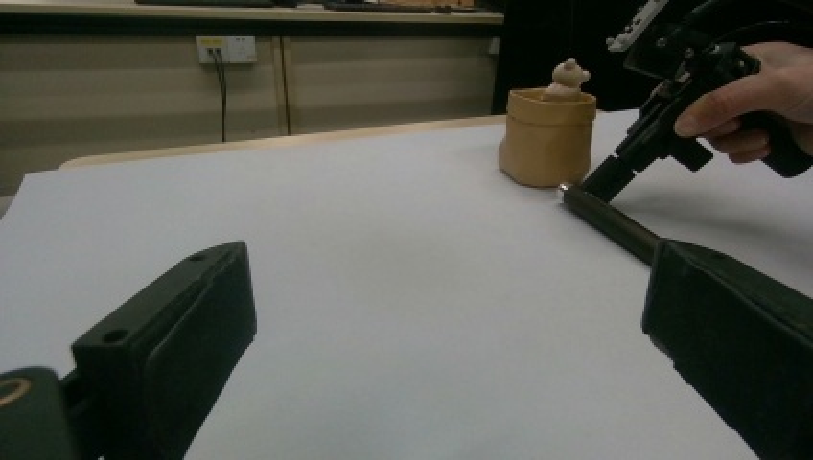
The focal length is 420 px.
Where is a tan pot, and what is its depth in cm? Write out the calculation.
Pixel: (549, 127)
Edges: (541, 187), (550, 101)
Size in the image = sqrt((550 - 541)**2 + (187 - 101)**2) = 86 px
True size ~ 7.5 cm
Depth = focal length * true size / size in the image = 420 * 7.5 / 86 = 36.6 cm
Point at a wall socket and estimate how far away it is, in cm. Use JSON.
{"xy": [234, 46], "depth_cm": 129.6}
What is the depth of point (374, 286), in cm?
24.6
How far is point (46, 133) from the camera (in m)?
1.187
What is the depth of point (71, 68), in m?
1.146
